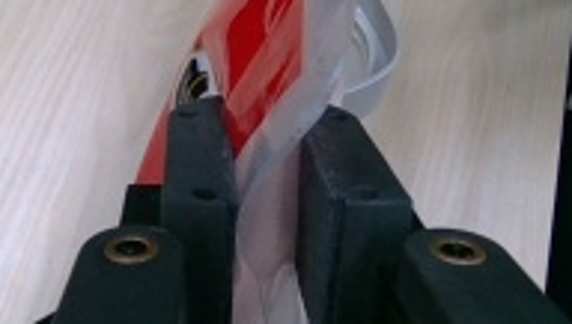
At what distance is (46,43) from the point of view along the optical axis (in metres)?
0.395

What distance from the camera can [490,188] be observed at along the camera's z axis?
0.385 metres

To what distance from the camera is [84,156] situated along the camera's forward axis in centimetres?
36.6

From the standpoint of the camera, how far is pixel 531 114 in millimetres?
408

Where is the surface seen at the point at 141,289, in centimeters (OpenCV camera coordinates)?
(-1.6, 1.4, 7.0)

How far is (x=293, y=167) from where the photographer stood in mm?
106

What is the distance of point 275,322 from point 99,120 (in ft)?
0.971

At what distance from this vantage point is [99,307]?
6.6cm

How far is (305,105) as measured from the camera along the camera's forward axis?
0.107 meters

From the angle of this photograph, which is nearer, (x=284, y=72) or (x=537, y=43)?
(x=284, y=72)

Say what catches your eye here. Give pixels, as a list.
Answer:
- film [260, 52]

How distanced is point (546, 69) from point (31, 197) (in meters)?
0.323

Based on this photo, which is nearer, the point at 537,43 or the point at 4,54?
the point at 4,54

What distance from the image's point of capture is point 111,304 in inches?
2.63

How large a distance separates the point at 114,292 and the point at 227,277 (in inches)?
0.83

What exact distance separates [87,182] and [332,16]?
27.6 centimetres

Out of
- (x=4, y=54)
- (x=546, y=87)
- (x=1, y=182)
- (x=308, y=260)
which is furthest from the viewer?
(x=546, y=87)

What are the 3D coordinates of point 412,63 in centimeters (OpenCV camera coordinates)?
(7.8, -6.2, 41.5)
